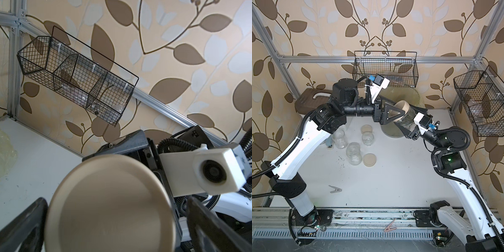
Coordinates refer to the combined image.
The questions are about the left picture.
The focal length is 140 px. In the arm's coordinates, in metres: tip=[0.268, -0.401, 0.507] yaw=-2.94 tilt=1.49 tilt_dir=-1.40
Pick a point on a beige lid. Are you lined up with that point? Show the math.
Beige lid: at (110, 207)
Where the gripper would land if lowered vertically: (117, 205)
Gap right in the picture ≈ -0.007 m
Gap up in the picture ≈ -0.007 m
Picture right, in the arm's axes = (cos(yaw), sin(yaw)) = (cos(-2.94), sin(-2.94)) = (-0.980, -0.200)
Picture up, in the arm's axes = (-sin(yaw), cos(yaw)) = (0.200, -0.980)
Move = gap right × picture right + gap up × picture up = -0.007 × (-0.980, -0.200) + (-0.007) × (0.200, -0.980) = (0.005, 0.008) m
New position = tip + move = (0.268, -0.401) + (0.005, 0.008) = (0.273, -0.393) m
Distance to move = √(0.005² + 0.008²) = 0.009 m
Lined up (within 0.02 m)? 0.009 < 0.02, so yes
